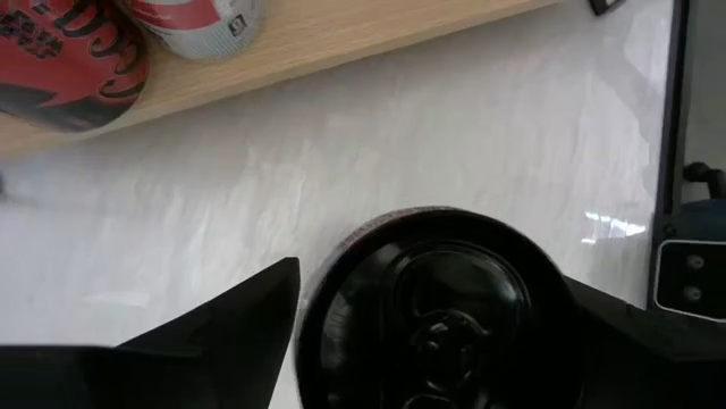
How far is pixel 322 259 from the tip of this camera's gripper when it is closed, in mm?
118

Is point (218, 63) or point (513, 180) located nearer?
point (218, 63)

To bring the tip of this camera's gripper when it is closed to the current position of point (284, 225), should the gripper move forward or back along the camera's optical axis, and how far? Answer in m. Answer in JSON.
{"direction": "forward", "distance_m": 0.110}

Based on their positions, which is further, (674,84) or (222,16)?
(674,84)

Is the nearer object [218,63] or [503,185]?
[218,63]

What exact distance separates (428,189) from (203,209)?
0.136 meters

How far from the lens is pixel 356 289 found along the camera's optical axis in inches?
3.06

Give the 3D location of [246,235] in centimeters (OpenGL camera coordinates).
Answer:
(-7.1, -1.6, -21.8)

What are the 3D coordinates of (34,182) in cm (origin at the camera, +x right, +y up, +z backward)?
(-19.0, 1.5, -20.8)

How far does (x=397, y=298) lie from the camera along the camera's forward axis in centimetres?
7.8

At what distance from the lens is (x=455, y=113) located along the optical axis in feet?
0.773

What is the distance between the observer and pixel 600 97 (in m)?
0.247

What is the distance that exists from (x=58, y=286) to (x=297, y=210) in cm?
14.1

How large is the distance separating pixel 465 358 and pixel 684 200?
258 mm

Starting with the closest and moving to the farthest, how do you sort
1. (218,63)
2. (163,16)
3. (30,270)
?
(163,16) → (218,63) → (30,270)

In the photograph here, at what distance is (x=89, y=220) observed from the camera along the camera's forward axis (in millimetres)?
209

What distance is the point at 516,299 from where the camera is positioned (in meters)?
0.079

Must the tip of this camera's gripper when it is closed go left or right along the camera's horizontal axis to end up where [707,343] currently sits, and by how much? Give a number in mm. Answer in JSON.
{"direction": "right", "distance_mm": 46}

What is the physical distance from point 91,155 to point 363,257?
8.39 inches

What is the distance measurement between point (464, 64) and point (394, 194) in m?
0.098

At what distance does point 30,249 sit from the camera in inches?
8.08

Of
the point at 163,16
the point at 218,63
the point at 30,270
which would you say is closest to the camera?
the point at 163,16

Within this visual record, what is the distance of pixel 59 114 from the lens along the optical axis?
141mm

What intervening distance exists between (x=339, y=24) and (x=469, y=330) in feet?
0.537

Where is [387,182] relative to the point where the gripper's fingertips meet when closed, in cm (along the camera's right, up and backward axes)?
(0.3, 3.5, -11.9)

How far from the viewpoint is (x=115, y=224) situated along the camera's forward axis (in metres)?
0.211

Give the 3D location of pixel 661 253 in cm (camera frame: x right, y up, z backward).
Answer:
(18.6, -2.9, -22.8)
